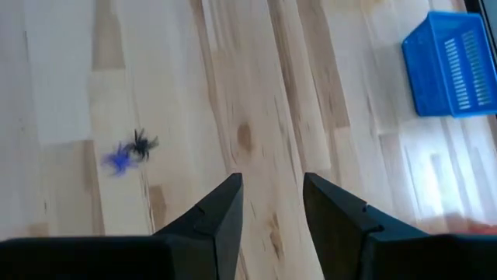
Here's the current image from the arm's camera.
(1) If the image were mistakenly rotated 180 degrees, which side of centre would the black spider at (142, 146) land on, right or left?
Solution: Right
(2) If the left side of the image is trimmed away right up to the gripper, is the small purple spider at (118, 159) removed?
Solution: Yes
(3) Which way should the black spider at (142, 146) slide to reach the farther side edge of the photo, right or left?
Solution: Right
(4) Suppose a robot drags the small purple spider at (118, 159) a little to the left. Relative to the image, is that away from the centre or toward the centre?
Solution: Away from the centre
